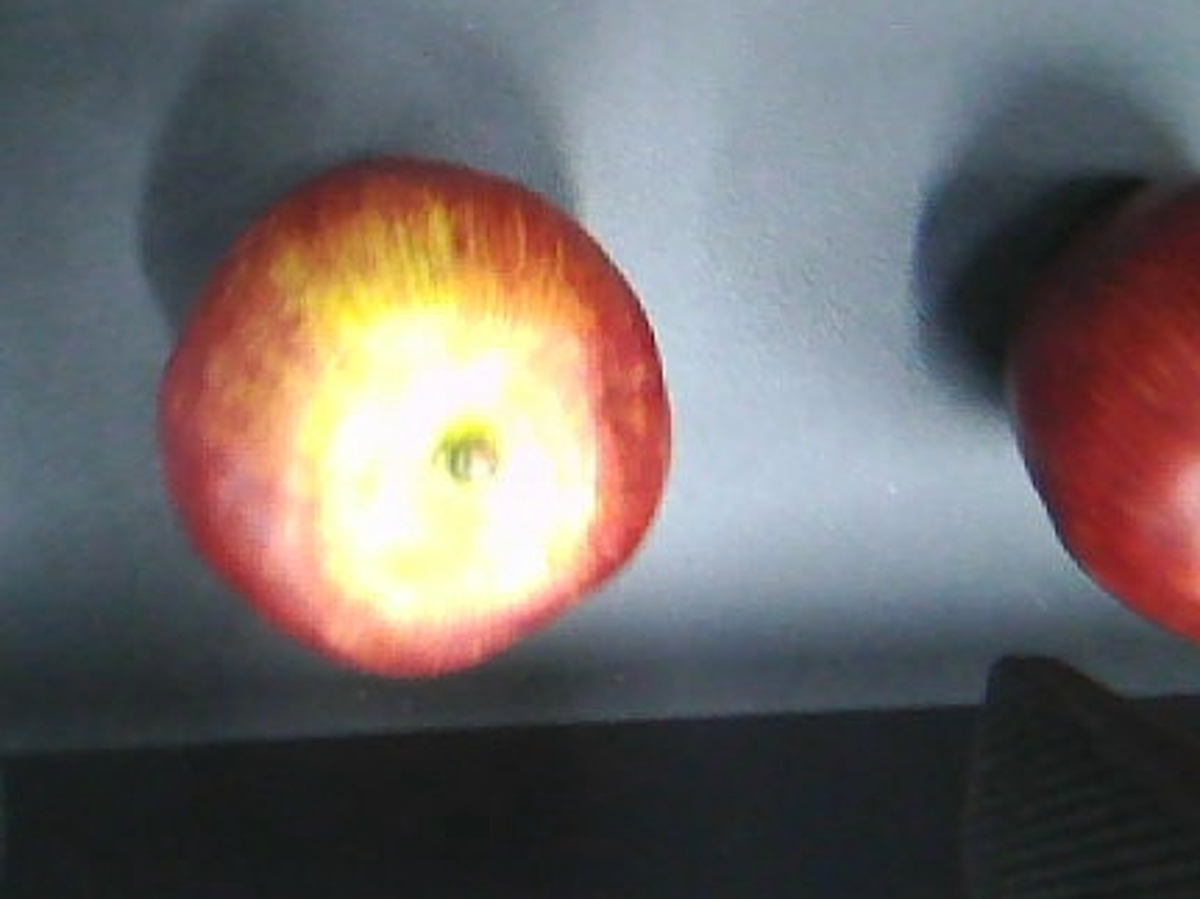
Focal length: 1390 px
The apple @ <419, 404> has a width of 6.7 cm.
